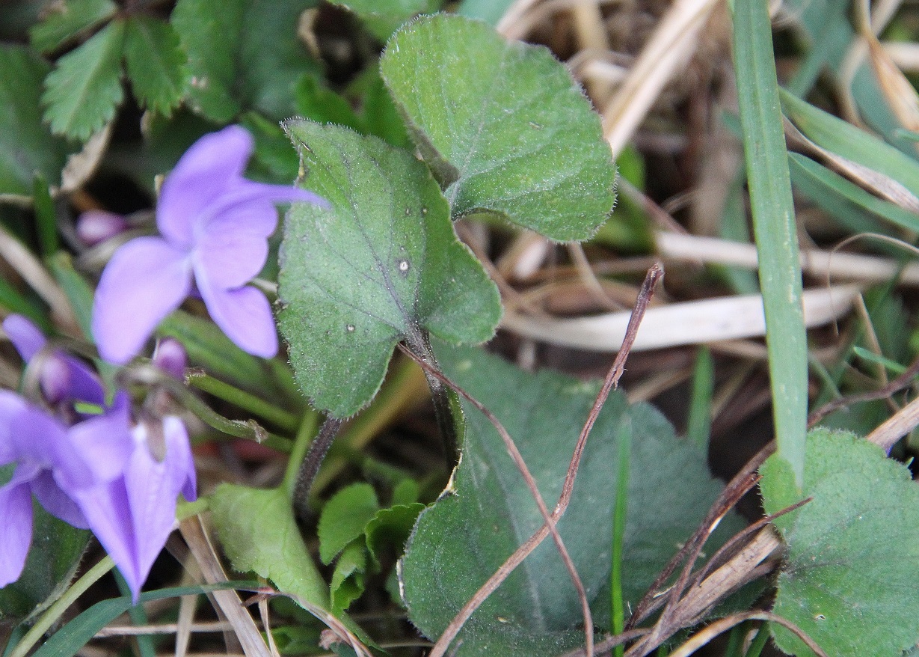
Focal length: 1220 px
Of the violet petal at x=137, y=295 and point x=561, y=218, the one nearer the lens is the violet petal at x=137, y=295.
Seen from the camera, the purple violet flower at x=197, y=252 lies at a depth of 4.2 in.
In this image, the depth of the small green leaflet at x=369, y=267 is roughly 4.9 in.
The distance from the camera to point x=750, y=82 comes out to 5.4 in.
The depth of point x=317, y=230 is 4.7 in.
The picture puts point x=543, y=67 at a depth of 5.1 in.
